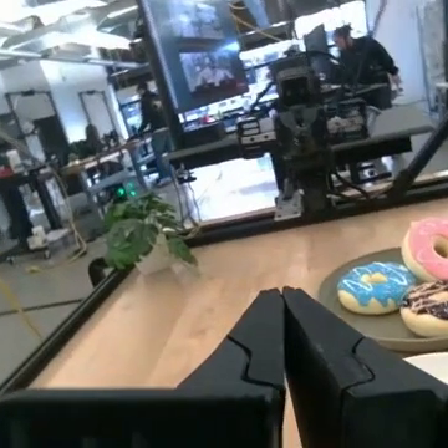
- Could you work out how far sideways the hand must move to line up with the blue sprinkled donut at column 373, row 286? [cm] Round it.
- 13 cm to the right
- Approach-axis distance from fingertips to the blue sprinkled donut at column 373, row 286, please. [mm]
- 282 mm
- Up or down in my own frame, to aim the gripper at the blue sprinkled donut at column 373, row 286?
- down
